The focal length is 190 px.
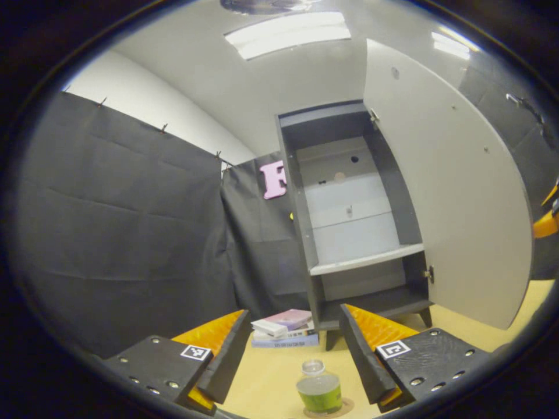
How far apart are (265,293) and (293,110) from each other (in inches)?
47.39

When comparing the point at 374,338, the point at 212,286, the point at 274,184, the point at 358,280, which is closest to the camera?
the point at 374,338

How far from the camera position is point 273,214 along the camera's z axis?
1302mm

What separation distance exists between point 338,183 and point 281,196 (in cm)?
56.3

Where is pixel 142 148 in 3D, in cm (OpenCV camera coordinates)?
(-90.4, -45.9, 91.6)

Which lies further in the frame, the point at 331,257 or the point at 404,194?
the point at 331,257

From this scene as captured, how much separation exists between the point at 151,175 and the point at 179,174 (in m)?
0.247

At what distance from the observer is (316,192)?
0.861 metres

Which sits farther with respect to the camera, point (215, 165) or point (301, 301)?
point (215, 165)

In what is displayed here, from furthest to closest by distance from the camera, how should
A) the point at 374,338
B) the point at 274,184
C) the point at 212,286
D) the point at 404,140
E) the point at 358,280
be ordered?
the point at 274,184 > the point at 212,286 > the point at 358,280 > the point at 404,140 > the point at 374,338

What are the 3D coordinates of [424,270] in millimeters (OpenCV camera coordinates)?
(447, 213, 417)

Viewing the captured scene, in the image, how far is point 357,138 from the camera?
0.870m

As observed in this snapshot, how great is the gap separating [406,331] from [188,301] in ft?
3.360

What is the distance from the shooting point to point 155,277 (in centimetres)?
69.9

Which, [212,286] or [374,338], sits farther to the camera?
[212,286]

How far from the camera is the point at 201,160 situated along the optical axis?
1457 millimetres

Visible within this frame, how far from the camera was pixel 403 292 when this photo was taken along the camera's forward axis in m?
0.521

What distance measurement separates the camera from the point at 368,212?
763 mm

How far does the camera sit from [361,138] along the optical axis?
34.00 inches

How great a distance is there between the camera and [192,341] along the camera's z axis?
75mm

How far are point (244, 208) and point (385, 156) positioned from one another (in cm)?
103.6

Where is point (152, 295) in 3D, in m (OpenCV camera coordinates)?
(-0.603, 0.450, 0.633)

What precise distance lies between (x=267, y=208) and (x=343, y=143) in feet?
2.376
